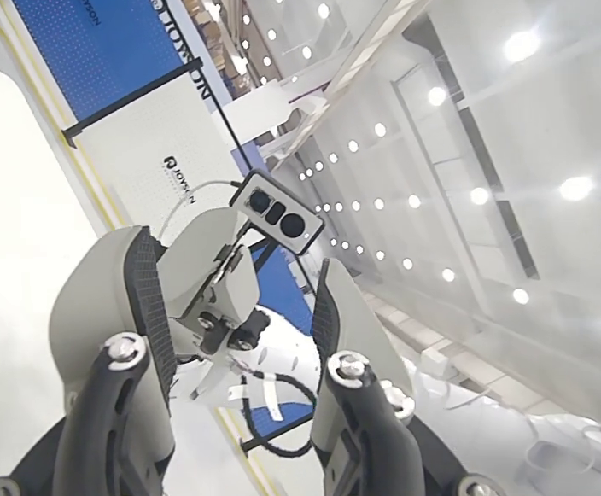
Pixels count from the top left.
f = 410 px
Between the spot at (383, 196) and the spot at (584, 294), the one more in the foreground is the spot at (584, 294).
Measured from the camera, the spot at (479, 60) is 8.69 m away.
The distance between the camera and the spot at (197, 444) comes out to 2.73 m.
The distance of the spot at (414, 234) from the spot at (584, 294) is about 3.66 m.
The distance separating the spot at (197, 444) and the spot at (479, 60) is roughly 8.95 m.
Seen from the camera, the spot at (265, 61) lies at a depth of 10.84 m.
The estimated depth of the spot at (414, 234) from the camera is 10.48 m.
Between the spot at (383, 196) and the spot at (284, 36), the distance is 4.86 m.
